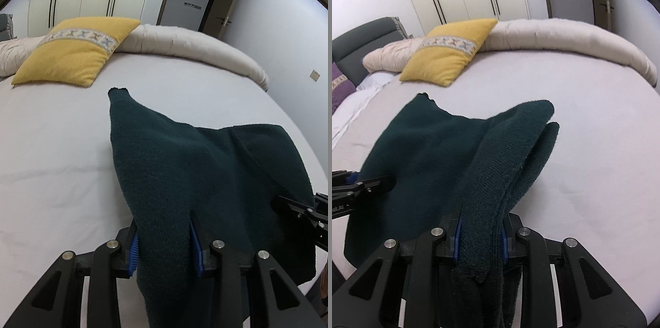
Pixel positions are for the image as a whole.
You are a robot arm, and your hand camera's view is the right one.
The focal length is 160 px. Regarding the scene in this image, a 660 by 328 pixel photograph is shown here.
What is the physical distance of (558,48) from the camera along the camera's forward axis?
0.50m

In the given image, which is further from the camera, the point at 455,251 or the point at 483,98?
the point at 483,98

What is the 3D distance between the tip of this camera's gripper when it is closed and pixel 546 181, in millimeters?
134

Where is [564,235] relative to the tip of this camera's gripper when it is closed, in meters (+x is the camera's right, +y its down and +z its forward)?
(0.105, 0.059, 0.049)

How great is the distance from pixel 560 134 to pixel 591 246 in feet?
0.67

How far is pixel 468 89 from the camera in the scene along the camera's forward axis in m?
0.43

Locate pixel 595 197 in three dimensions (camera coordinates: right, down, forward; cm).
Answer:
(15.3, 5.1, 19.7)

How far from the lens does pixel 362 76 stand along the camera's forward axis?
30.84 inches

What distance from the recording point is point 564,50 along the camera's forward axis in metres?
0.51

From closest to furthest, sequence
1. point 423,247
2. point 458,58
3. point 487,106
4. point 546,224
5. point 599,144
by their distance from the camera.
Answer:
1. point 423,247
2. point 546,224
3. point 599,144
4. point 487,106
5. point 458,58

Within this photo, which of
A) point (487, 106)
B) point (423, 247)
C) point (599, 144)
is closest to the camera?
point (423, 247)

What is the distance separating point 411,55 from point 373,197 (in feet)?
3.06

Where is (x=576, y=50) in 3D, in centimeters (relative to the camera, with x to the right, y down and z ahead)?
(37.1, -48.8, 48.1)

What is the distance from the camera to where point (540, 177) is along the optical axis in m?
0.23

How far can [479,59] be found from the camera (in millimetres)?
589

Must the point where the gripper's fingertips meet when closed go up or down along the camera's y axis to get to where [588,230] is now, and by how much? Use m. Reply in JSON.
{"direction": "down", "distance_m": 0.056}

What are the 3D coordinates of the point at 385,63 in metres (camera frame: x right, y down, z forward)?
(-0.732, -0.688, 0.690)

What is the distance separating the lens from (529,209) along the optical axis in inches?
8.25

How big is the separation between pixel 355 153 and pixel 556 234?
2.021 ft

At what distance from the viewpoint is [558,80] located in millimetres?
397

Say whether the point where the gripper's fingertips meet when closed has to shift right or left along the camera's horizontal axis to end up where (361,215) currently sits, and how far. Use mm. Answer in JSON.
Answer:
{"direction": "left", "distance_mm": 149}

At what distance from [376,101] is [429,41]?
0.43m

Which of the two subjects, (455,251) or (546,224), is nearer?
(455,251)

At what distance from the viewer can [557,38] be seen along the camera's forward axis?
46.0 cm

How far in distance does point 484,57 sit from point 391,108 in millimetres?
462

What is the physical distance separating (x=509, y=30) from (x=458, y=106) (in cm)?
48.9

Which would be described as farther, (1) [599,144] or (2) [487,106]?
(2) [487,106]
